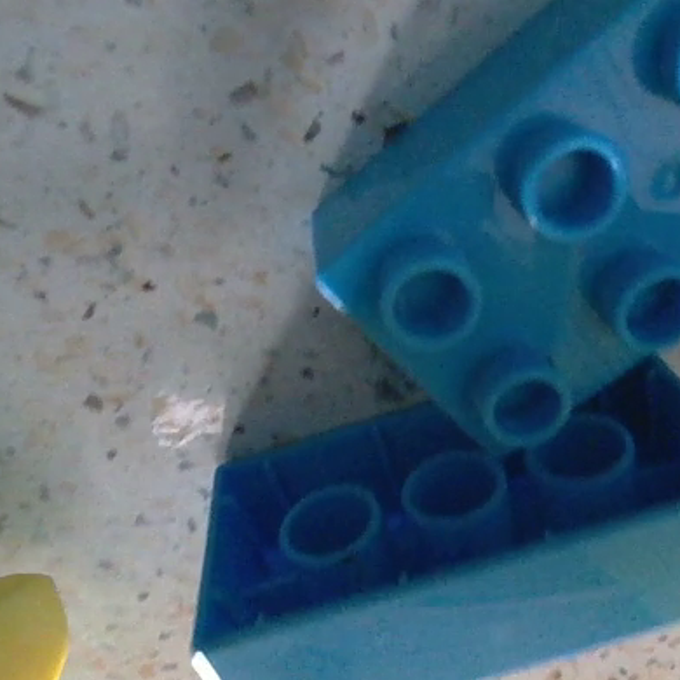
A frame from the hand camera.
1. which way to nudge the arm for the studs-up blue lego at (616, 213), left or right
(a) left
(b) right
(b) right
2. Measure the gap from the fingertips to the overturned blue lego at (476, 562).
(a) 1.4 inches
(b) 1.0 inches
(b) 1.0 inches
